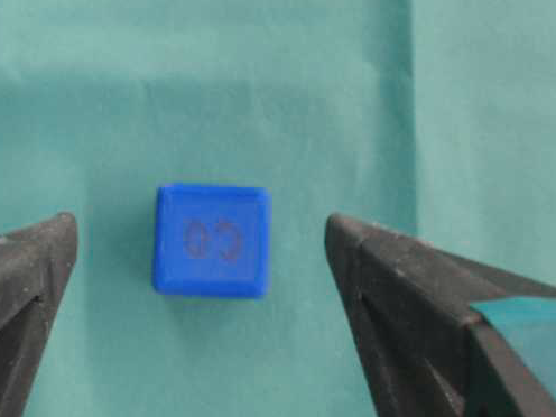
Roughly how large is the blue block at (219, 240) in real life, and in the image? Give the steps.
True span ≈ 3.8 cm
Edges: (156, 238), (267, 243)
Span in the image = sqrt((267 - 156)^2 + (243 - 238)^2) = 111 px
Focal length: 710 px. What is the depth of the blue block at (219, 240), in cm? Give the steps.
Distance from the camera = focal length * true span / span in the image = 710 * 3.8 / 111 = 24.3 cm
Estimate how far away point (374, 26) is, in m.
0.293
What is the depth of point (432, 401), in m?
0.127
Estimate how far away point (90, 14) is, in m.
0.293
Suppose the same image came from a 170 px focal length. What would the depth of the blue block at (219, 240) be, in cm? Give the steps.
Distance from the camera = focal length * true span / span in the image = 170 * 3.8 / 111 = 5.8 cm
